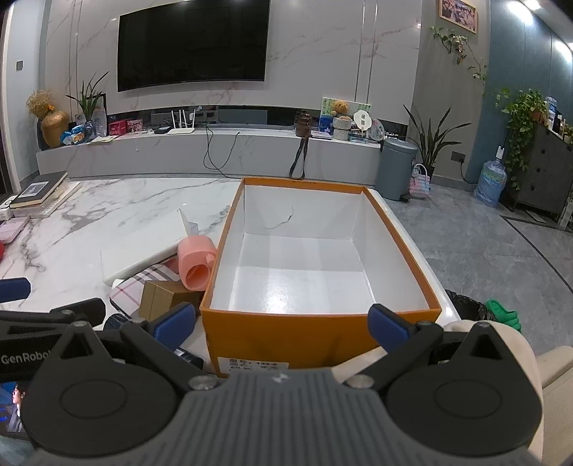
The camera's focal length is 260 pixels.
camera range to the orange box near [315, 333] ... 0.21 metres
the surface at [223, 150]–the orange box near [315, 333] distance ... 1.81 metres
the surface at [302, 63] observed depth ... 1.67 metres
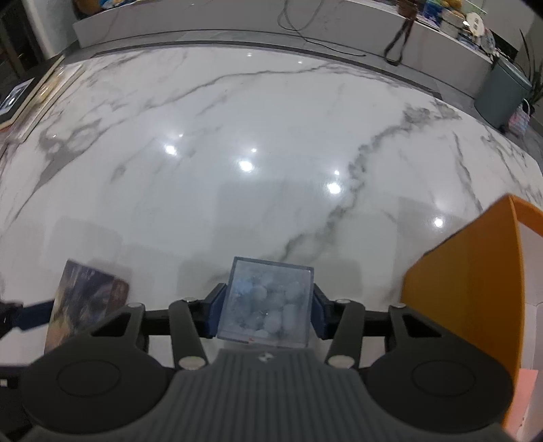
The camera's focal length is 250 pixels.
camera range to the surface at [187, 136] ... 0.24 metres
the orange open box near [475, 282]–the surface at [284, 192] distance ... 0.16 metres
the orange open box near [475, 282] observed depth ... 0.09 metres
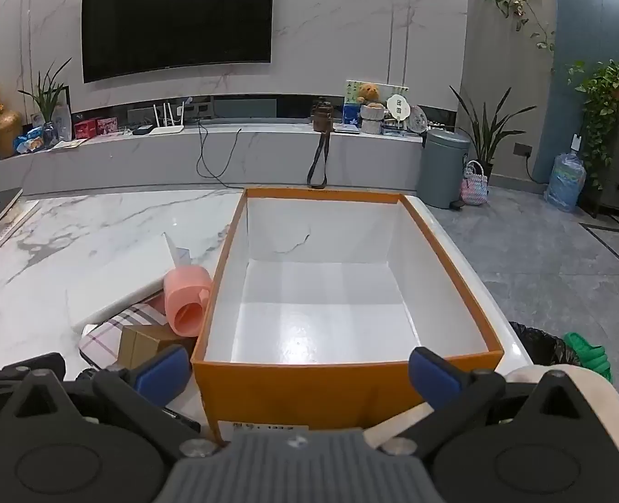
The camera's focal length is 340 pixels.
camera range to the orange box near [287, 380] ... 0.20 metres
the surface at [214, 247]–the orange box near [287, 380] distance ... 0.38 metres
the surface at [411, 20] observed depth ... 1.67 metres
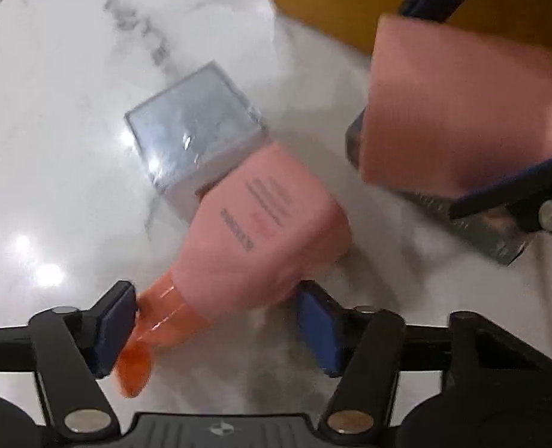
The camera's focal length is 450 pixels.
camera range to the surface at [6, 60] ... 0.28 metres
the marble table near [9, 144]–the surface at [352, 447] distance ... 0.27 metres
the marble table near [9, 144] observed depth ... 0.25 metres
